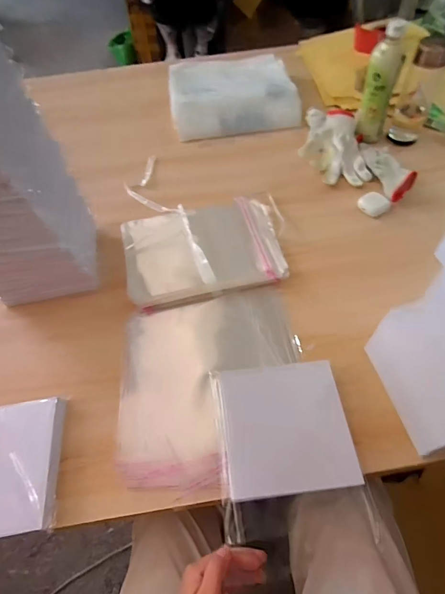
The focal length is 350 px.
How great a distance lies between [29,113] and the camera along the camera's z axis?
44.8cm

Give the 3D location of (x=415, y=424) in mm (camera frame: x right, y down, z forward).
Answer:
(228, 150, 412)

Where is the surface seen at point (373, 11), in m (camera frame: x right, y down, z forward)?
(0.521, -0.984, 1.203)

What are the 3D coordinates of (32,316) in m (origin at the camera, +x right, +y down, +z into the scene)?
(-0.334, 0.034, 0.613)

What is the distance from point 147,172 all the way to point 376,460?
2.241ft

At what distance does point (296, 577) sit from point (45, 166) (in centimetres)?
66.1

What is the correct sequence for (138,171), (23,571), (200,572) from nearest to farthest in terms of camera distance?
(200,572) < (138,171) < (23,571)

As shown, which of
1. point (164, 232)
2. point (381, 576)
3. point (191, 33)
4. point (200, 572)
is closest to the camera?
point (200, 572)

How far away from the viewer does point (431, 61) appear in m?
0.652

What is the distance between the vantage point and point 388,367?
44.7cm

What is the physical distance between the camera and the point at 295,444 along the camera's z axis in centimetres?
41.4

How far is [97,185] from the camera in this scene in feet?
2.290

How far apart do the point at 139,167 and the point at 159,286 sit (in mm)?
351

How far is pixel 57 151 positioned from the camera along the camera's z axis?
19.85 inches

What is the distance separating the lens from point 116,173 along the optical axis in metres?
0.737

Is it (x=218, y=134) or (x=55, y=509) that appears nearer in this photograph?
(x=55, y=509)

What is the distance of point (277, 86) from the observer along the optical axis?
85.2 cm

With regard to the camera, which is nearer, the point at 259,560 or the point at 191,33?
the point at 259,560

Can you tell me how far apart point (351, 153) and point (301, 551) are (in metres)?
0.722

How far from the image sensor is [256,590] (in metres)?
0.965

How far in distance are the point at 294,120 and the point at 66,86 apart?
520mm

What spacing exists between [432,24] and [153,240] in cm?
109.0
